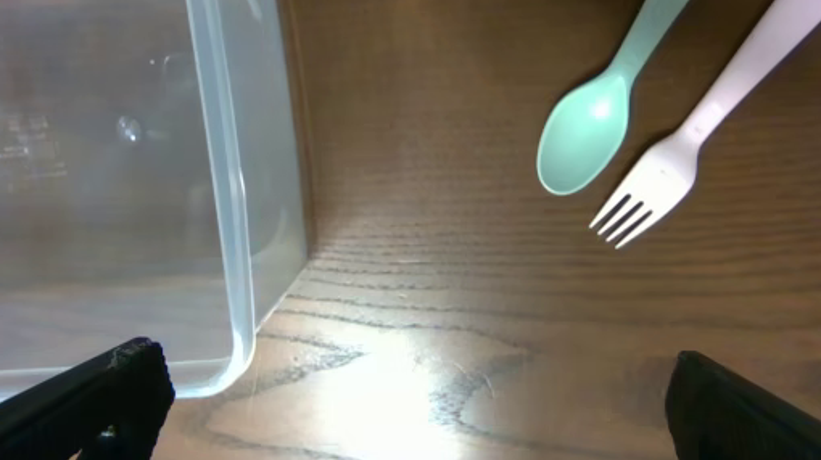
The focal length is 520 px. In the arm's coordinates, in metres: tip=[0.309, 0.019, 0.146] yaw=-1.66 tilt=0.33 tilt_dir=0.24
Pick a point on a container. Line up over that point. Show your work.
Container: pixel (102, 221)
Going straight down, the gripper lands at: (448, 231)
Error right in the image ≈ -0.181 m
Error up in the image ≈ 0.000 m
Image right, in the arm's axes = (cos(yaw), sin(yaw)) = (cos(-1.66), sin(-1.66)) = (-0.089, -0.996)
Image up, in the arm's axes = (-sin(yaw), cos(yaw)) = (0.996, -0.089)
Move = error right × image right + error up × image up = -0.181 × (-0.089, -0.996) + 0.000 × (0.996, -0.089) = (0.016, 0.180) m
Target = tip + move = (0.309, 0.019) + (0.016, 0.180) = (0.325, 0.199) m
Length of the move = √(0.016² + 0.180²) = 0.181 m
Lined up to begin with (within 0.02 m)? 0.181 ≥ 0.02, so no
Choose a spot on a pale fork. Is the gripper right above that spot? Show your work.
Pale fork: pixel (657, 184)
Going straight down, the gripper lands at: (448, 231)
Error right in the image ≈ 0.092 m
Error up in the image ≈ 0.026 m
Image right, in the arm's axes = (cos(yaw), sin(yaw)) = (cos(-1.66), sin(-1.66)) = (-0.089, -0.996)
Image up, in the arm's axes = (-sin(yaw), cos(yaw)) = (0.996, -0.089)
Move = error right × image right + error up × image up = 0.092 × (-0.089, -0.996) + 0.026 × (0.996, -0.089) = (0.018, -0.094) m
Target = tip + move = (0.309, 0.019) + (0.018, -0.094) = (0.327, -0.075) m
Length of the move = √(0.018² + (-0.094)²) = 0.096 m
Lined up (within 0.02 m)? 0.096 ≥ 0.02, so no
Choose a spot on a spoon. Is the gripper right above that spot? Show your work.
Spoon: pixel (585, 129)
Going straight down, the gripper lands at: (448, 231)
Error right in the image ≈ 0.061 m
Error up in the image ≈ 0.050 m
Image right, in the arm's axes = (cos(yaw), sin(yaw)) = (cos(-1.66), sin(-1.66)) = (-0.089, -0.996)
Image up, in the arm's axes = (-sin(yaw), cos(yaw)) = (0.996, -0.089)
Move = error right × image right + error up × image up = 0.061 × (-0.089, -0.996) + 0.050 × (0.996, -0.089) = (0.044, -0.065) m
Target = tip + move = (0.309, 0.019) + (0.044, -0.065) = (0.353, -0.046) m
Length of the move = √(0.044² + (-0.065)²) = 0.078 m
Lined up (within 0.02 m)? 0.078 ≥ 0.02, so no
